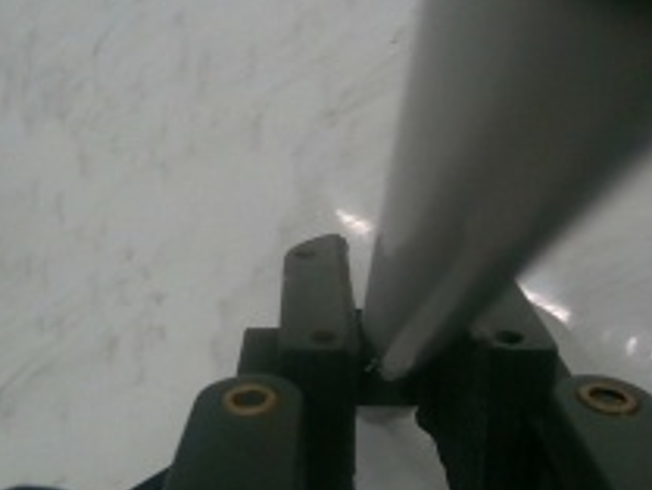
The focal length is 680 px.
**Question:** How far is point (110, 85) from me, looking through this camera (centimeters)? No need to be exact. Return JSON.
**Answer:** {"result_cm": 19}

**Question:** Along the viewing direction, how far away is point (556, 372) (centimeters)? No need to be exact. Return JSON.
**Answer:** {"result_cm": 8}

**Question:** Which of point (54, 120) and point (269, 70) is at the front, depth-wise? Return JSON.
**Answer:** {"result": "point (269, 70)"}

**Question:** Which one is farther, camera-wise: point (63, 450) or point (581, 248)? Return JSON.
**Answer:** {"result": "point (63, 450)"}

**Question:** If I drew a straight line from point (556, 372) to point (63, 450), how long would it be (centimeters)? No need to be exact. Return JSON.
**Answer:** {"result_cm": 12}

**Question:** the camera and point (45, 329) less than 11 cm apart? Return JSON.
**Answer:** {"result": false}

